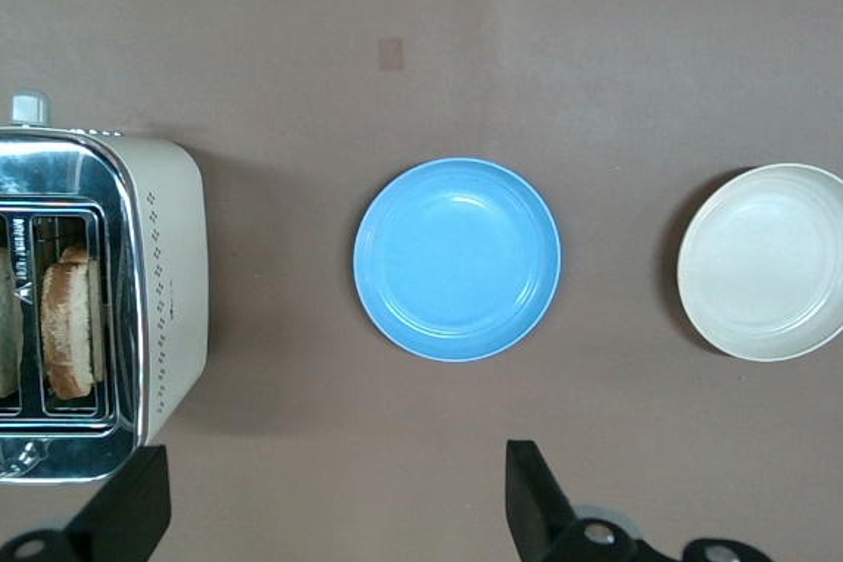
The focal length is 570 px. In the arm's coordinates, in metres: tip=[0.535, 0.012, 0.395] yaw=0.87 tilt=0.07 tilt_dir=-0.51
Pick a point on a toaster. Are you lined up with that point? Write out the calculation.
Toaster: pixel (30, 189)
Where the gripper would land: (360, 242)
Offset right in the picture ≈ -0.209 m
Offset up in the picture ≈ 0.067 m
Picture right, in the arm's axes = (cos(yaw), sin(yaw)) = (cos(0.87), sin(0.87)) = (0.645, 0.764)
Picture up, in the arm's axes = (-sin(yaw), cos(yaw)) = (-0.764, 0.645)
Move = offset right * picture right + offset up * picture up = -0.209 * (0.645, 0.764) + 0.067 * (-0.764, 0.645) = (-0.186, -0.116) m
Goal = tip + move = (0.535, 0.012) + (-0.186, -0.116) = (0.349, -0.104) m
Distance to move = sqrt((-0.186)^2 + (-0.116)^2) = 0.219 m
Lined up (within 0.02 m)? 0.219 >= 0.02, so no
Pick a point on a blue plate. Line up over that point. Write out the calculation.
Blue plate: pixel (458, 252)
Where the gripper would land: (360, 242)
Offset right in the picture ≈ 0.095 m
Offset up in the picture ≈ -0.015 m
Picture right, in the arm's axes = (cos(yaw), sin(yaw)) = (cos(0.87), sin(0.87)) = (0.645, 0.764)
Picture up, in the arm's axes = (-sin(yaw), cos(yaw)) = (-0.764, 0.645)
Move = offset right * picture right + offset up * picture up = 0.095 * (0.645, 0.764) + (-0.015) * (-0.764, 0.645) = (0.073, 0.063) m
Goal = tip + move = (0.535, 0.012) + (0.073, 0.063) = (0.608, 0.075) m
Distance to move = sqrt(0.073^2 + 0.063^2) = 0.096 m
Lined up before the move (within 0.02 m)? 0.096 >= 0.02, so no
